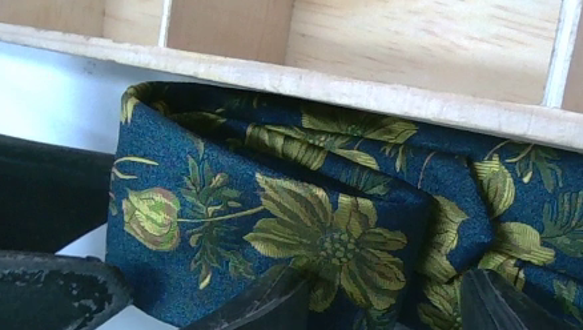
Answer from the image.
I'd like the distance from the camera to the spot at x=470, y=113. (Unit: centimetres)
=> It's 10.6 cm away.
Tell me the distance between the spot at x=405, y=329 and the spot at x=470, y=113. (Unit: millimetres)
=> 88 mm
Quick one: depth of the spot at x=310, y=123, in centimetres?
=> The camera is 17.6 cm from the spot at x=310, y=123.
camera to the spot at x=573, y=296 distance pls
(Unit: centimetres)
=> Maybe 12.6 cm.
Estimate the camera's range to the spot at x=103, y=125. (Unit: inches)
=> 11.0 in.
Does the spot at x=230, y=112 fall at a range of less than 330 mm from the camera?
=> yes
